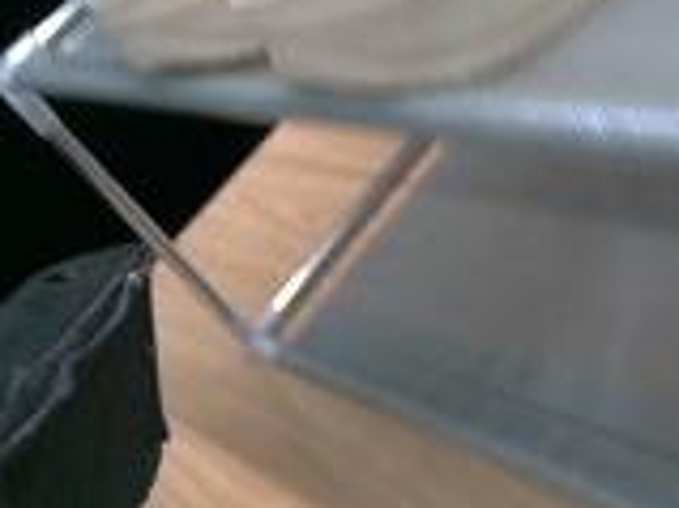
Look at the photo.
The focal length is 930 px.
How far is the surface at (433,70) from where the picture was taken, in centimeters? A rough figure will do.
22 cm
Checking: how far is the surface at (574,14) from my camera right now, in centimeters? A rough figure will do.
22 cm
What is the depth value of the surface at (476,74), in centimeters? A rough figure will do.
22 cm
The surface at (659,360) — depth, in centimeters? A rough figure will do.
35 cm
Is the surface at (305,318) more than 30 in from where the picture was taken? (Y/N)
N
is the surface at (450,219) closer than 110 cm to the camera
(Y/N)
Y
